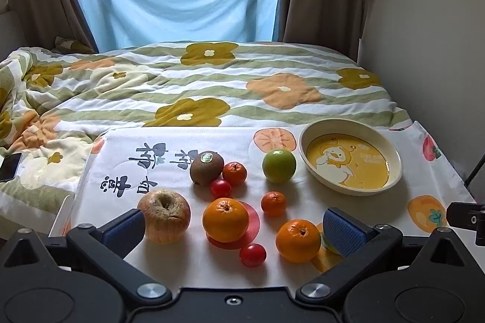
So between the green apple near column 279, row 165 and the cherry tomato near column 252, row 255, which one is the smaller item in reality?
The cherry tomato

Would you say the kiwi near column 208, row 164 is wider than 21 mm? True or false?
True

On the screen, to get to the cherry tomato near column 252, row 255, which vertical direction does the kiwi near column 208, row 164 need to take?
Down

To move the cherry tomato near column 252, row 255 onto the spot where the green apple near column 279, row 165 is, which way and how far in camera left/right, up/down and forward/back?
Right: 47 mm, then up: 103 mm, then forward: 101 mm

